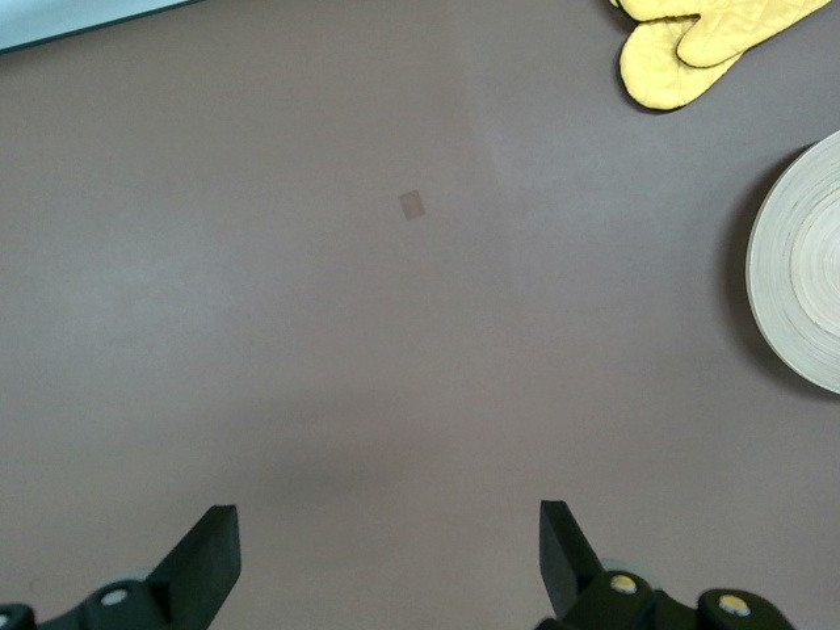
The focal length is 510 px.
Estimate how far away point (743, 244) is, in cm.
57.3
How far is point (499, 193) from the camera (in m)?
0.581
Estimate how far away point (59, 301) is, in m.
0.619
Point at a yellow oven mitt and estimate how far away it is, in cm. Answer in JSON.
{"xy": [660, 82], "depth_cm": 54.8}
